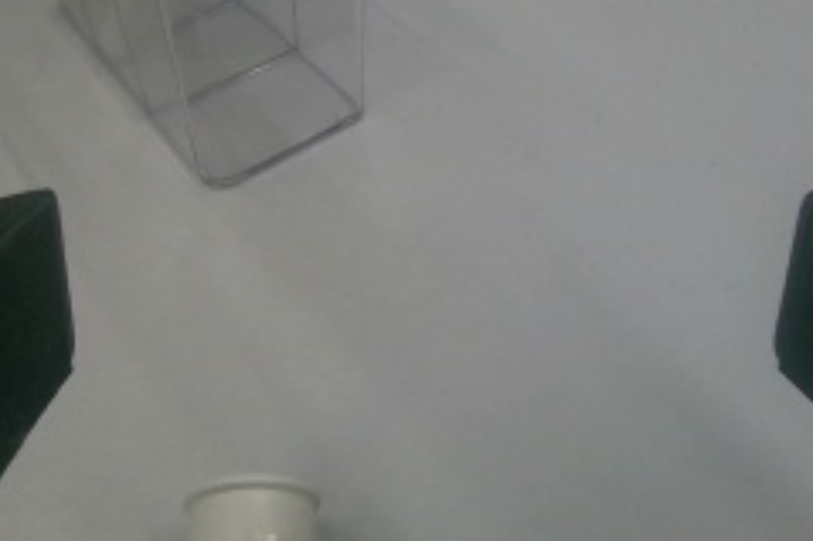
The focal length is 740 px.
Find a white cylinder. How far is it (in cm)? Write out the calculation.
Position in the image: (250, 515)
Endpoints: (192, 525), (314, 525)
Span in the image = 314 - 192 = 122 px
True span: about 2.2 cm
Depth = focal length * true span / span in the image = 740 * 2.2 / 122 = 13.3 cm
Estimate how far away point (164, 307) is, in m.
0.19
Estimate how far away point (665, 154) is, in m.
0.23
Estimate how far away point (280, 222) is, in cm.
21.3
